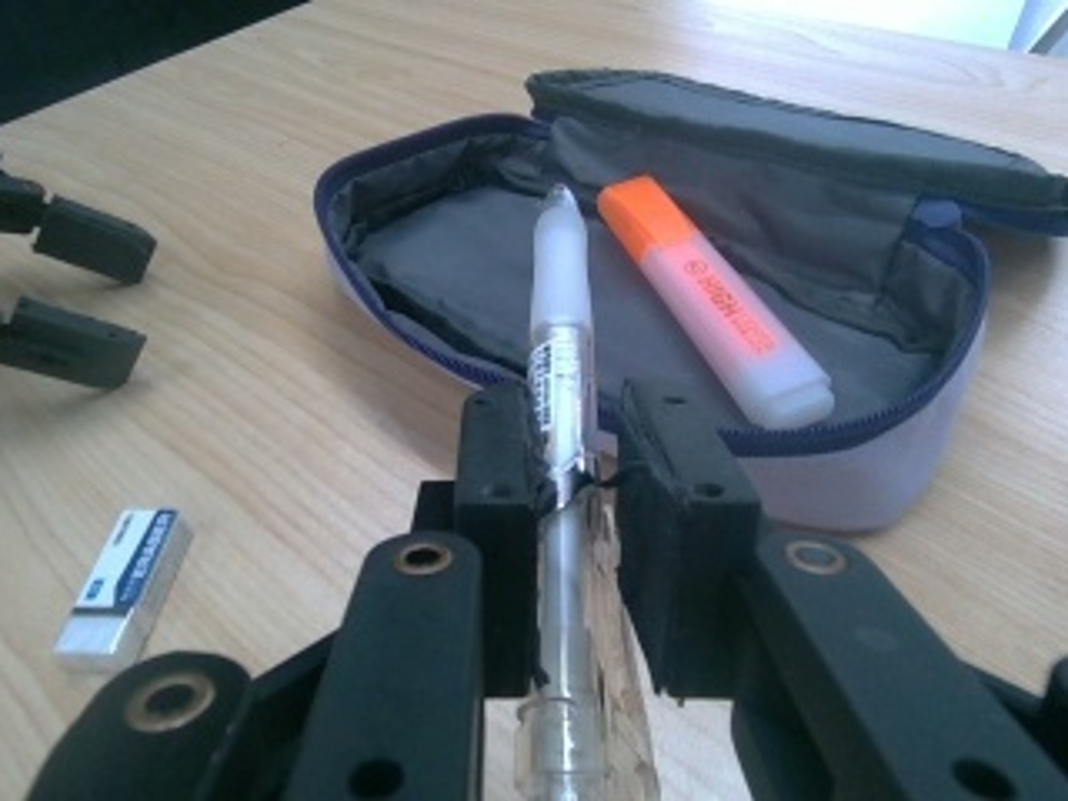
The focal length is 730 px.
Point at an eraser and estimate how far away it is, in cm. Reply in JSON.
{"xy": [108, 625], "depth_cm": 18.2}
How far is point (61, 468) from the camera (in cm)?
23.5
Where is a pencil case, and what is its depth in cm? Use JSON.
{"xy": [836, 201], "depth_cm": 24.7}
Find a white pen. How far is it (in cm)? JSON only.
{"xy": [559, 712], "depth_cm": 7.8}
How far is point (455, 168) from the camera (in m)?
0.31
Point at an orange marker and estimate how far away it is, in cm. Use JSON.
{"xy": [762, 362], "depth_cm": 21.1}
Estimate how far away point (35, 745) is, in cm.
17.3
